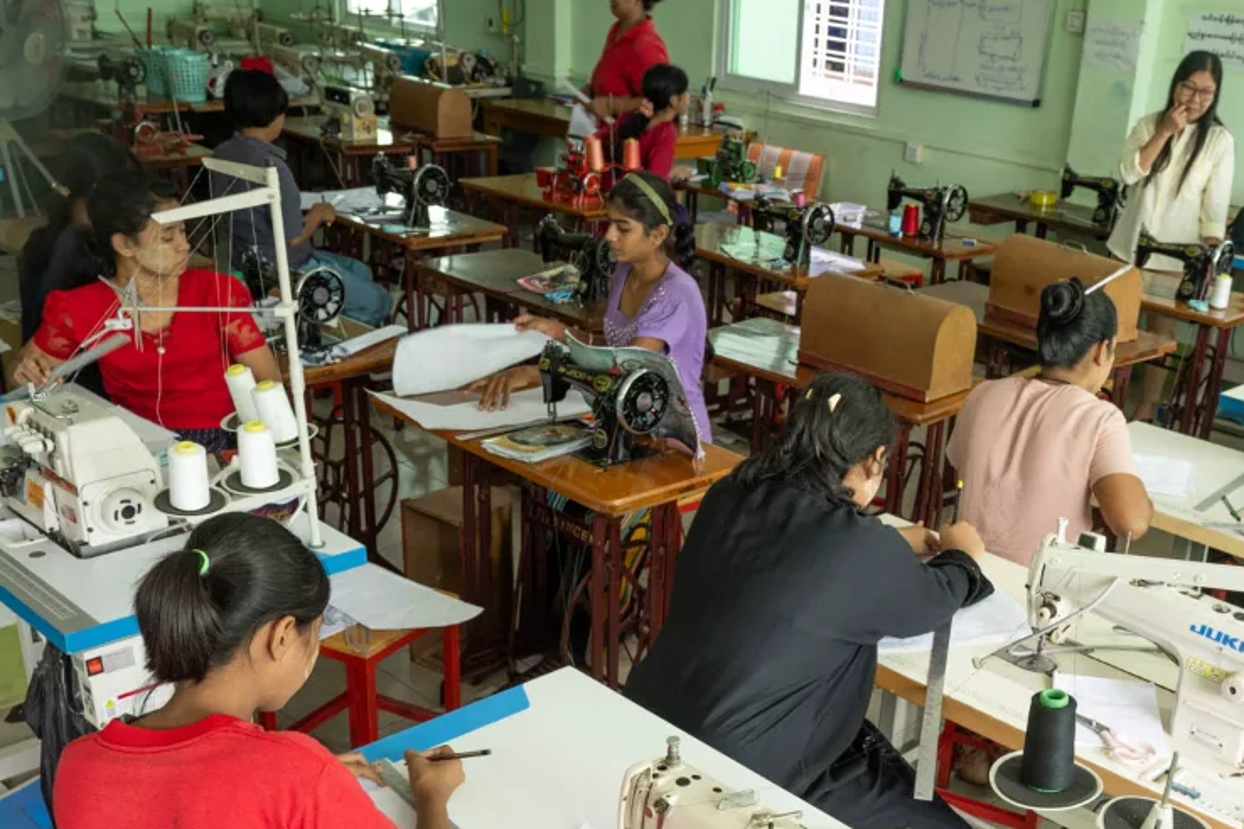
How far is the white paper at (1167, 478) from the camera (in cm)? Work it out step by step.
Endpoints: (1135, 472), (1193, 479)
Physical span: about 15.1 cm
Span in the image = sqrt((1193 - 1135)^2 + (479 - 472)^2) = 58 px
Focal length: about 1400 px
Distance = focal length * physical span / span in the image = 1400 * 15.1 / 58 = 364.5 cm
